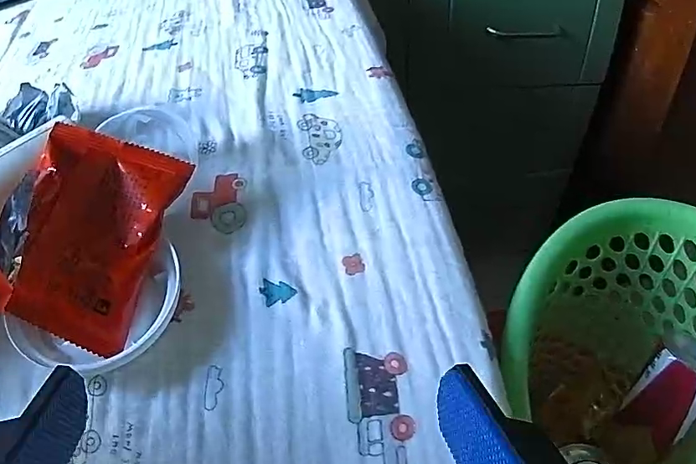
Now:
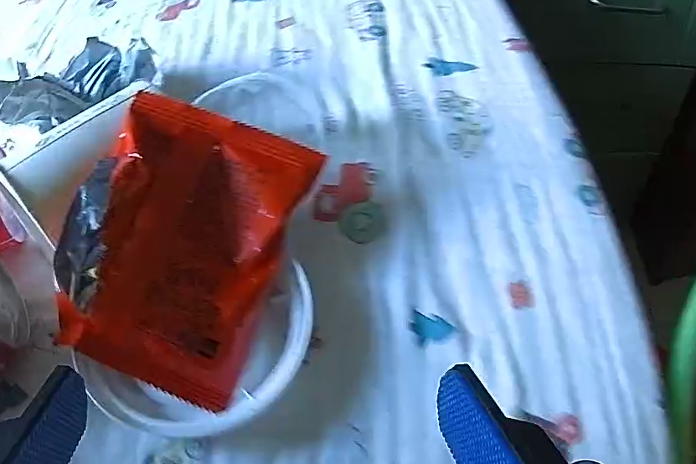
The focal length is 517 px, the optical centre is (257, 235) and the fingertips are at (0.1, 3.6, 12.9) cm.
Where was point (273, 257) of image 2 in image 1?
[152, 241]
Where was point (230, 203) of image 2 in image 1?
[121, 203]
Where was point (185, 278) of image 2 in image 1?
[86, 258]
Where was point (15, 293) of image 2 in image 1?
out of view
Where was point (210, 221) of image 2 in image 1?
[106, 216]
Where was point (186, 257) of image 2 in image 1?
[87, 243]
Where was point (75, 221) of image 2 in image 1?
[7, 220]
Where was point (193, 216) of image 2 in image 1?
[93, 213]
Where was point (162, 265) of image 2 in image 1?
[69, 249]
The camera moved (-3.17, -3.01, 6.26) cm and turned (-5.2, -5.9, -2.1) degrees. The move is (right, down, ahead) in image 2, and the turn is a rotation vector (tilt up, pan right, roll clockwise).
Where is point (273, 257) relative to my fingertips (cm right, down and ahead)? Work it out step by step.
Match in image 1: (152, 241)
Lens distortion: small
Corrected for the turn = (152, 241) rotated by (5.2, 5.9, 2.1) degrees = (207, 191)
Parallax in x = 207 - 273 = -66 px
Pixels from centre = 207 - 257 = -50 px
Depth = (focal length * move right - pixels from centre * move ahead) / parallax = (517 * (-3.17) - (-50) * 6.26) / (-66) = (-1638.89 - (-313)) / (-66) = -1325.89 / (-66) = 20.1 cm
Right of the camera = (x - centre x) * depth / focal length = (273 - 257) * 20.1 / 517 = 0.6 cm
Down from the camera = (y - centre y) * depth / focal length = (257 - 235) * 20.1 / 517 = 0.9 cm
From the fingertips = (right, down, depth) - fingertips = (0.6, 0.9, 20.1) - (0.1, 3.6, 12.9) = (0.5, -2.7, 7.2) cm
Is that point where the fingertips would close? no
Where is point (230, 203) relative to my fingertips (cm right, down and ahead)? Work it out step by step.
Match in image 1: (121, 203)
Lens distortion: too large to triangulate
Estimated depth ~ 20.1 cm
Right of the camera = (x - centre x) * depth / focal length = (230 - 257) * 20.1 / 517 = -1.0 cm
Down from the camera = (y - centre y) * depth / focal length = (203 - 235) * 20.1 / 517 = -1.2 cm
From the fingertips = (right, down, depth) - fingertips = (-1.0, -1.2, 20.1) - (0.1, 3.6, 12.9) = (-1.1, -4.8, 7.2) cm
Is that point where the fingertips would close? no
